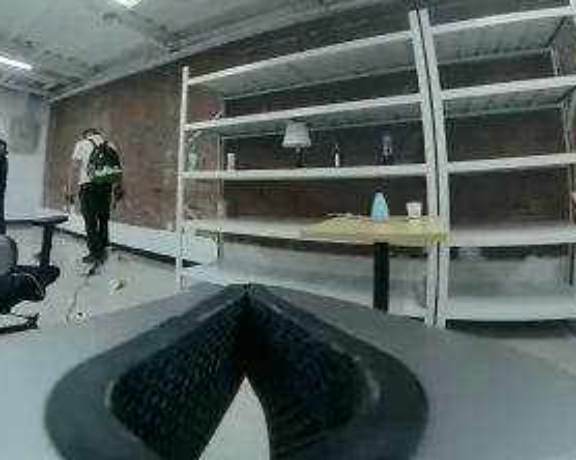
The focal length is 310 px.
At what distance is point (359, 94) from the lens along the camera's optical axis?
96.82 inches

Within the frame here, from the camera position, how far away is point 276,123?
91.52 inches

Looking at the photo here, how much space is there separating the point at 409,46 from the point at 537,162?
1.114 metres

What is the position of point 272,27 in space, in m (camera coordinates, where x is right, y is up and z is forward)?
(-0.122, 2.005, 2.692)

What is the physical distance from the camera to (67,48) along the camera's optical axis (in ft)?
10.770

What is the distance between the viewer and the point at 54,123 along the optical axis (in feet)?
15.436

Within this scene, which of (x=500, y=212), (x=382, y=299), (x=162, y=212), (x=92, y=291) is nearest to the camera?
(x=382, y=299)

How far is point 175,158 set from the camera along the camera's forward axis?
338.7cm

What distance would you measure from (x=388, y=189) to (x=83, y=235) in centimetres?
430.5

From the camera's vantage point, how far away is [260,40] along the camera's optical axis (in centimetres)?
281.0

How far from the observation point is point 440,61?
6.912 ft

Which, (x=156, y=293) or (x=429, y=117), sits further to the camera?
(x=156, y=293)

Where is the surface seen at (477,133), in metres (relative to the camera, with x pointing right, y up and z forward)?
(1.458, 0.646, 2.147)

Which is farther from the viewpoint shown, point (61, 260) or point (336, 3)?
point (61, 260)

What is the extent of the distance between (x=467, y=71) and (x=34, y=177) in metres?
6.873

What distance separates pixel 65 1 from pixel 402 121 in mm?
3429

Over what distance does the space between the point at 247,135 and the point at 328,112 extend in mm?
1183

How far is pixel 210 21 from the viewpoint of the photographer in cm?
298.0

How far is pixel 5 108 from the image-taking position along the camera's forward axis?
13.348ft

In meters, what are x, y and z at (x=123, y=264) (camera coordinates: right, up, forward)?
(-1.809, -0.456, 3.312)

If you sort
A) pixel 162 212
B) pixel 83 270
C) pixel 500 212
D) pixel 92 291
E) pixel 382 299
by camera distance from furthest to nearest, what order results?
pixel 162 212 → pixel 83 270 → pixel 92 291 → pixel 500 212 → pixel 382 299

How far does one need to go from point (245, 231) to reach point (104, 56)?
3.740 meters

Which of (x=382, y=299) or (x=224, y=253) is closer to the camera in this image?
(x=382, y=299)
